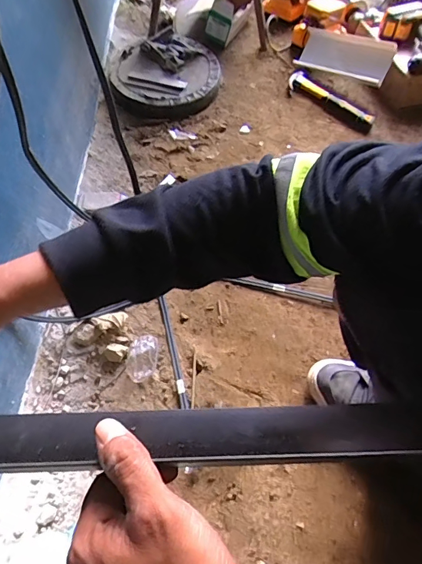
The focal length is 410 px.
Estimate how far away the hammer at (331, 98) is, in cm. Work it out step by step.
Edges: (287, 79), (373, 123)
Actual size parallel to the image plane ≈ 26.1 cm
Size in the image = √((373 - 287)² + (123 - 79)²) = 97 px
Depth = focal length × actual size / size in the image = 410 × 26.1 / 97 = 110.3 cm
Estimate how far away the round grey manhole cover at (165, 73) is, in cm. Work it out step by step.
Edges: (109, 74), (222, 74)
Actual size parallel to the image plane ≈ 31.6 cm
Size in the image = 222 - 109 = 113 px
Depth = focal length × actual size / size in the image = 410 × 31.6 / 113 = 114.7 cm
